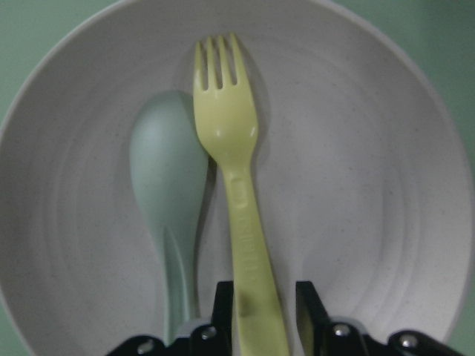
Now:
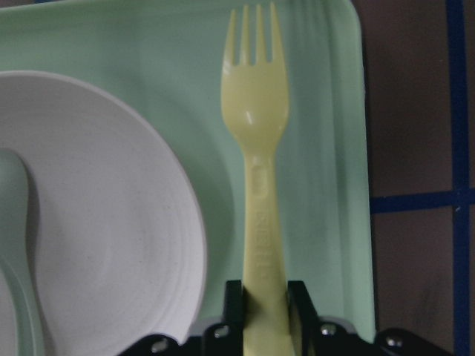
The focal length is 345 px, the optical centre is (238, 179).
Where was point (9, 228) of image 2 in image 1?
[177, 200]
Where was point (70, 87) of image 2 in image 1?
[301, 11]
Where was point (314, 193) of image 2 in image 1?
out of view
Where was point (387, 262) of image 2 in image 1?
out of view
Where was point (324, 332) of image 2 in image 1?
on the gripper
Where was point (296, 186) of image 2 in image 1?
out of view
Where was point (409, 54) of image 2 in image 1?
out of view
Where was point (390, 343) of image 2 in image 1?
on the gripper
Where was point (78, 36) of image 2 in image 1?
out of view
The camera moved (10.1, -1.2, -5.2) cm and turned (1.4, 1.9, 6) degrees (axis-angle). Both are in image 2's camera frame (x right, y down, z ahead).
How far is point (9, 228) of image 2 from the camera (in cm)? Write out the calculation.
Same point in image 1: (177, 200)
Lens distortion: small
Without the rotation = (177, 200) rotated by (-1.4, -1.9, -6) degrees = (168, 216)
Shift in x = 168 - 9 = 159 px
Pixels from centre = 168 - 238 = -70 px
Depth = (focal length * move right - pixels from centre * move ahead) / shift = (345 * 10.1 - (-70) * (-5.2)) / 159 = (3484.5 - 364) / 159 = 3120.5 / 159 = 19.6 cm
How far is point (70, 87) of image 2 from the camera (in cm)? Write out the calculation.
Same point in image 1: (301, 11)
Lens distortion: small
Without the rotation = (301, 11) rotated by (-1.4, -1.9, -6) degrees = (271, 17)
Shift in x = 271 - 70 = 201 px
Pixels from centre = 271 - 238 = 33 px
Depth = (focal length * move right - pixels from centre * move ahead) / shift = (345 * 10.1 - 33 * (-5.2)) / 201 = (3484.5 - (-171.6)) / 201 = 3656.1 / 201 = 18.2 cm
